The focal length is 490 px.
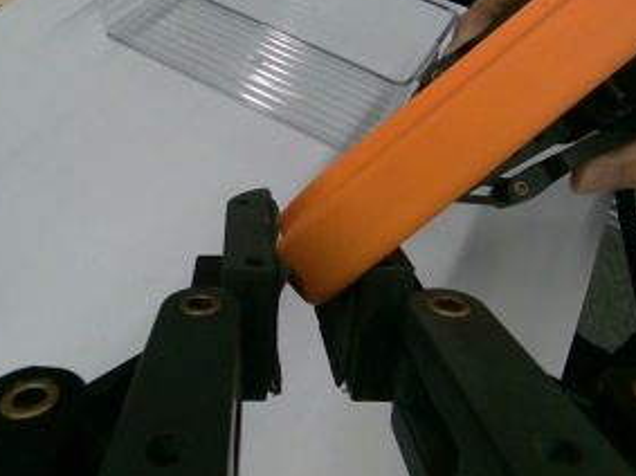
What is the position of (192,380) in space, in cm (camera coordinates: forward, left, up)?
(6.1, 1.6, -1.8)

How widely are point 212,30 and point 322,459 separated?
34.5 centimetres

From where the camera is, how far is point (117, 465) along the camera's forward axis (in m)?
0.047

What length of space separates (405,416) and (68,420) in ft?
0.169

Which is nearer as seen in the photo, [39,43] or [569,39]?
[569,39]

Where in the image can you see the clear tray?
(270, 32)

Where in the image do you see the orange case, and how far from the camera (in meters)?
(484, 111), 0.085 meters

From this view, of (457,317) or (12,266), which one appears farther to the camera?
(12,266)

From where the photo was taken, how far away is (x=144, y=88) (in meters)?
0.363

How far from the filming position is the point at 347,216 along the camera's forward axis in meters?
0.088

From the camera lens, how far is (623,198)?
373 mm

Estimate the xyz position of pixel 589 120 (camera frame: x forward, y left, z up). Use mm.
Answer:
(193, -101, 44)

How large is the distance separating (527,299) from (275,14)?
0.314 m

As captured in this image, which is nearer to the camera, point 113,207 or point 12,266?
point 12,266

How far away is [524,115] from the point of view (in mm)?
85

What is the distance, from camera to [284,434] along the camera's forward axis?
247mm

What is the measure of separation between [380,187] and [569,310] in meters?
0.273

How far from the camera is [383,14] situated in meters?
0.458

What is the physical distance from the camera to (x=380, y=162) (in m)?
0.086
